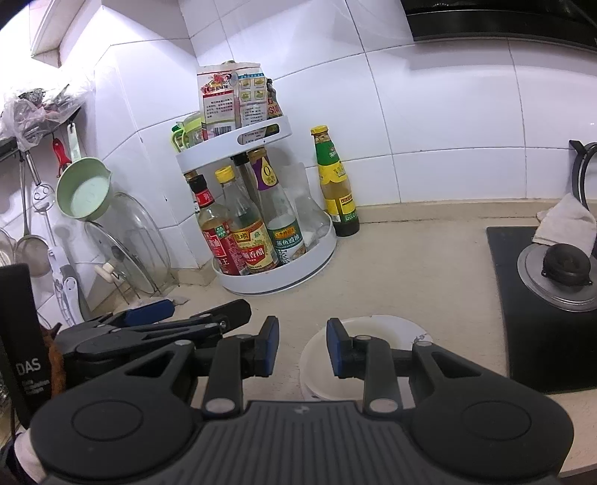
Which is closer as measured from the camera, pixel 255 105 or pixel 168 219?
pixel 255 105

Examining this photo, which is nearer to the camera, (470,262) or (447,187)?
(470,262)

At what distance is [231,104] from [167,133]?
272mm

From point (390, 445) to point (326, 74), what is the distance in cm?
67.3

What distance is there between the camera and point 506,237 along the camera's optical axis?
18.09 inches

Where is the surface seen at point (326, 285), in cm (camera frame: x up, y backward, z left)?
(-5.2, -53.7, -4.9)

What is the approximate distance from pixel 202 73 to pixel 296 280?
0.415 meters

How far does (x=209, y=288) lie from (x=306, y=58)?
0.605 m

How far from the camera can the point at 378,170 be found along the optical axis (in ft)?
2.059

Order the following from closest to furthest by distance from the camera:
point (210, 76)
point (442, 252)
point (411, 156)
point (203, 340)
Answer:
1. point (203, 340)
2. point (210, 76)
3. point (442, 252)
4. point (411, 156)

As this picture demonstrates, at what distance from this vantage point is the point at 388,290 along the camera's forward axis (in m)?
0.469

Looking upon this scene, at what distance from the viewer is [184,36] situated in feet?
1.812

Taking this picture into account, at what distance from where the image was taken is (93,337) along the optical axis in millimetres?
140

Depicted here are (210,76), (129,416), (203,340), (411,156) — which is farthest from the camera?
(411,156)

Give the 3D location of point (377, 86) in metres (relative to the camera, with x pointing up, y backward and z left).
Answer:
(0.377, -0.510, -0.166)

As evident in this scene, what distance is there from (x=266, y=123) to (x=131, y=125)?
33.9cm

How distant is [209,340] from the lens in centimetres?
14.5

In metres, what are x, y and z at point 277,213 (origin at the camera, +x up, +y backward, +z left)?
(0.083, -0.517, 0.045)

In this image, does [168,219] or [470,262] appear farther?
[168,219]

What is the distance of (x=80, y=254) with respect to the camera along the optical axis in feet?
1.994

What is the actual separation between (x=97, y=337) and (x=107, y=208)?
0.608 metres

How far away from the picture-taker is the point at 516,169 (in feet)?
1.530

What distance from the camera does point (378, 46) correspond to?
45.0 cm
